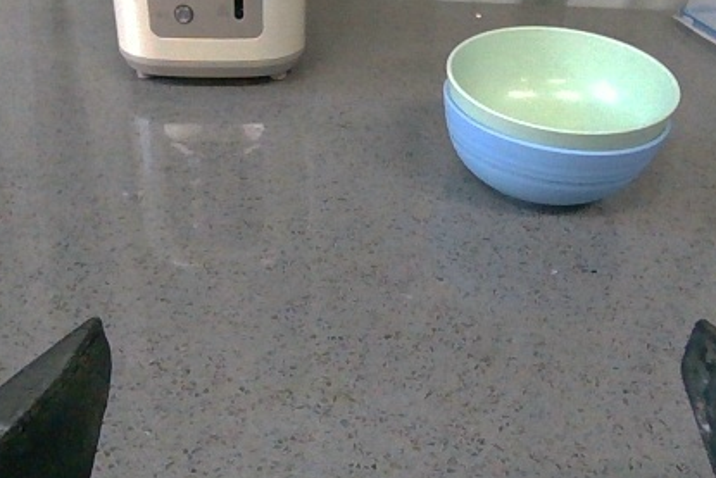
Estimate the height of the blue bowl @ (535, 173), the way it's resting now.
about 2.0 inches

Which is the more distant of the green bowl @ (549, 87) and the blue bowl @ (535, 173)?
the green bowl

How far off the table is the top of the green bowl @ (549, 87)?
about 2.9 inches

